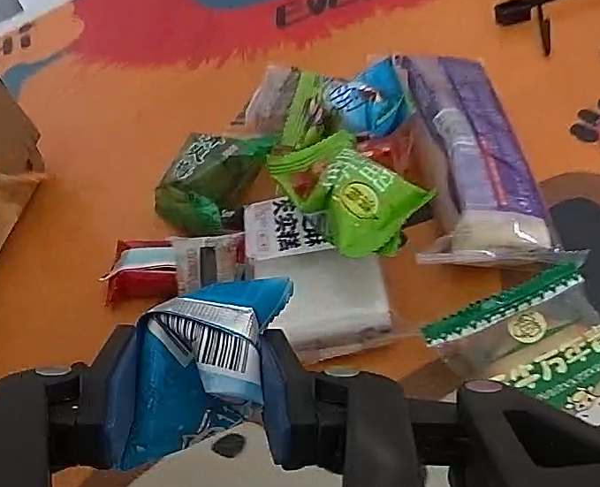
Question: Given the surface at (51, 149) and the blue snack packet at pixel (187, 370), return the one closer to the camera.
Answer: blue snack packet at pixel (187, 370)

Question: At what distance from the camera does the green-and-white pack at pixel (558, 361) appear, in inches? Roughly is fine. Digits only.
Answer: 8

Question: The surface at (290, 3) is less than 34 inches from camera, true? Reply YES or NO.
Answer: YES.

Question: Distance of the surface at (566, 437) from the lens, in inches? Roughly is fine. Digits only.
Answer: 3

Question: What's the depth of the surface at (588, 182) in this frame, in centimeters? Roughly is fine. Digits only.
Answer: 27

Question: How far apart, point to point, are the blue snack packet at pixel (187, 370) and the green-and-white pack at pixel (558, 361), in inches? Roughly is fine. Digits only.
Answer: 5

